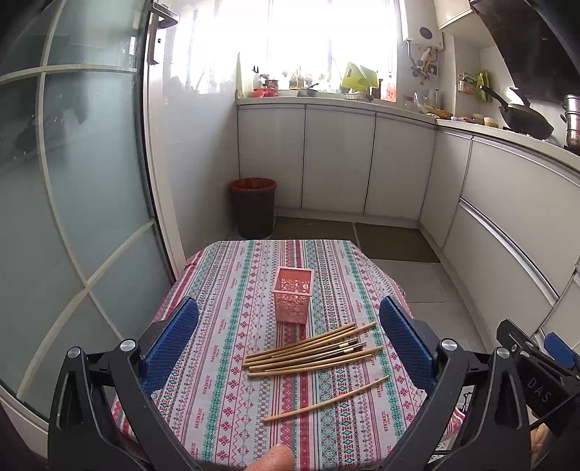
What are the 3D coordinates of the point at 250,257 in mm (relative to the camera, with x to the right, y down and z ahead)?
(-119, 58, 657)

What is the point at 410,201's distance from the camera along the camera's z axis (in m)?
1.268

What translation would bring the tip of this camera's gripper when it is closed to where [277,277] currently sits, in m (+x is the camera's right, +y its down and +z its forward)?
(-0.024, 0.045, 0.307)

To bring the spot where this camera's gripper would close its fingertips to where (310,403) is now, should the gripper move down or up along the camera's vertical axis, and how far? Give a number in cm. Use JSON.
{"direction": "down", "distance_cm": 24.3}

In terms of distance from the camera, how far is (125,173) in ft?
1.171

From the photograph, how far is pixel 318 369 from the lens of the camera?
1.173 ft

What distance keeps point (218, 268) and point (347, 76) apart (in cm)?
143.6

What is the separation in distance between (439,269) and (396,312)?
120.1 cm

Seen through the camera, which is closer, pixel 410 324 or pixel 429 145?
pixel 410 324

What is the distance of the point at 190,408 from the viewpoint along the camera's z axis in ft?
0.874

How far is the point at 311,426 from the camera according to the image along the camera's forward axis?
10.21 inches

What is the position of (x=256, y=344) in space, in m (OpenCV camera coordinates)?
(-0.067, 0.211, 0.405)

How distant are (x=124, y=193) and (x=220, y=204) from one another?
0.753m

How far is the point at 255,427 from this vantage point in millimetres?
254

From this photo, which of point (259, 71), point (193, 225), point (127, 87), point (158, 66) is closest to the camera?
point (127, 87)

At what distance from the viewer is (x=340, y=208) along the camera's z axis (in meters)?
1.369

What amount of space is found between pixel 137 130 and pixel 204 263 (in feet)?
1.356

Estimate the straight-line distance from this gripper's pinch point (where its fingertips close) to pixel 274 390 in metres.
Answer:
0.297

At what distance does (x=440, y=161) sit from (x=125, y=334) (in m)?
1.512

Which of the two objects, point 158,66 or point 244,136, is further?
point 244,136

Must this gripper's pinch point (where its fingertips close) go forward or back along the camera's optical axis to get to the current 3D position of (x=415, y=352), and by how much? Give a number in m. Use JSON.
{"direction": "back", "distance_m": 0.060}

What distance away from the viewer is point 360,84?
1.192 metres

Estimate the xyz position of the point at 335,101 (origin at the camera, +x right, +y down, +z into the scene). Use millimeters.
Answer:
(247, -740, 1040)

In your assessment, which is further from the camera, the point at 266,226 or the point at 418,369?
the point at 266,226

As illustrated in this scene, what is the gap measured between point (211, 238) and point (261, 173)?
0.526 metres

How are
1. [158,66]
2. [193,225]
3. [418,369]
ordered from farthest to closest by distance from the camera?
[193,225], [158,66], [418,369]

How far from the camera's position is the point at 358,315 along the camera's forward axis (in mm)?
472
